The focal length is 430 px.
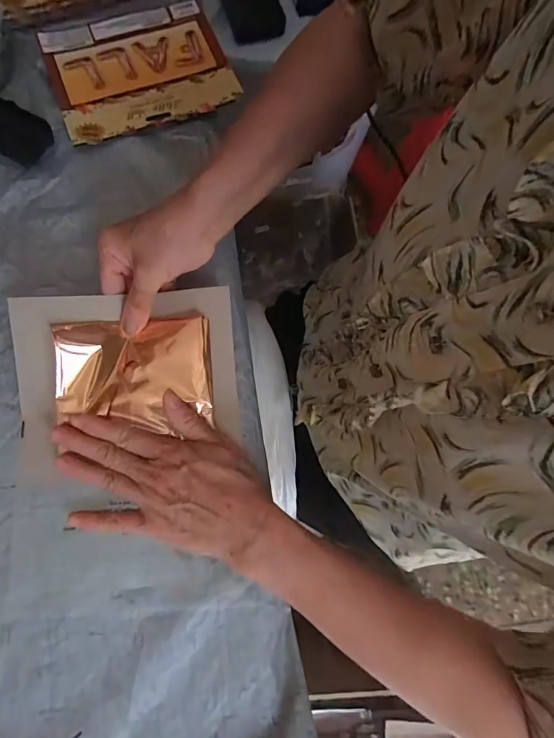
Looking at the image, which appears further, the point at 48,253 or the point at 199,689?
the point at 48,253

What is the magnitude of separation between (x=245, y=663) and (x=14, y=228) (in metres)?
0.448

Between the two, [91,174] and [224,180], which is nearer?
[224,180]

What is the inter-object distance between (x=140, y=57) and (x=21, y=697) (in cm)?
62.9

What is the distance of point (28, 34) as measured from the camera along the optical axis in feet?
1.500

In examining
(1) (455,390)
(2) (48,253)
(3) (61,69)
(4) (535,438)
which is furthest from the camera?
(3) (61,69)

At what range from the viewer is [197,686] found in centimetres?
31.3

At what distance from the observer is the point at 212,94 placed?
0.469m

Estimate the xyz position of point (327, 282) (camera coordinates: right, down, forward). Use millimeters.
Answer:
(47, -102, 529)

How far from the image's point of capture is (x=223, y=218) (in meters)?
0.354

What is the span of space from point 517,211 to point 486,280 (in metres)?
0.040

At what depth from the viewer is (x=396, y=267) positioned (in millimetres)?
308

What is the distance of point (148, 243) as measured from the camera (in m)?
0.328

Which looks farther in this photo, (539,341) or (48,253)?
(48,253)

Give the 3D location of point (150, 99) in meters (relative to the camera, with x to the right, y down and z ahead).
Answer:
(-0.148, -0.295, 0.457)

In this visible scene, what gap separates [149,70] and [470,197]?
0.402 meters

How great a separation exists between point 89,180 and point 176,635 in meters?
0.435

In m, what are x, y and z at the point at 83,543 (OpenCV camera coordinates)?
(-0.166, 0.145, 0.326)

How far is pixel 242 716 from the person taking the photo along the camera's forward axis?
1.021 ft

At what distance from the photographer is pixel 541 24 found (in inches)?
9.27

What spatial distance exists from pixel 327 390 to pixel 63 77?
0.450 metres

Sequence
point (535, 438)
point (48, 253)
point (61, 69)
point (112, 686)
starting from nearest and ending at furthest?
point (535, 438)
point (112, 686)
point (48, 253)
point (61, 69)

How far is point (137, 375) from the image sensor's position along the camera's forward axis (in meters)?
0.357
